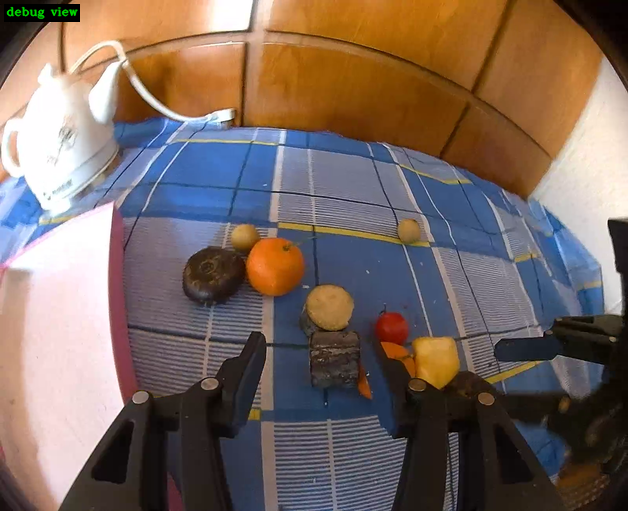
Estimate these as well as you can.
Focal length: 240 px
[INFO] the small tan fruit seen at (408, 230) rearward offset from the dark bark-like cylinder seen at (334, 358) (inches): 3.7
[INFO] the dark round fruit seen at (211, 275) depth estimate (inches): 5.8
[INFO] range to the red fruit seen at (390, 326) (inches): 6.3
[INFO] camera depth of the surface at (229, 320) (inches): 6.2
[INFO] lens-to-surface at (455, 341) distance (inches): 7.2
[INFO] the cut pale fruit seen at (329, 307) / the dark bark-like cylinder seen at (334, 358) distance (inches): 1.4
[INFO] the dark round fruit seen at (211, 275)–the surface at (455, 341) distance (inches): 8.1
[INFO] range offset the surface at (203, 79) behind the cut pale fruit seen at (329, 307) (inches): 4.0
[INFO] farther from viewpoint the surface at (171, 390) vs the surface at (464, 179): surface at (464, 179)
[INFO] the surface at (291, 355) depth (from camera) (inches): 6.1
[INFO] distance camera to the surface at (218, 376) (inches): 3.2
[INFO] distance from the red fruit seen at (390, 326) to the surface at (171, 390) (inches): 6.0
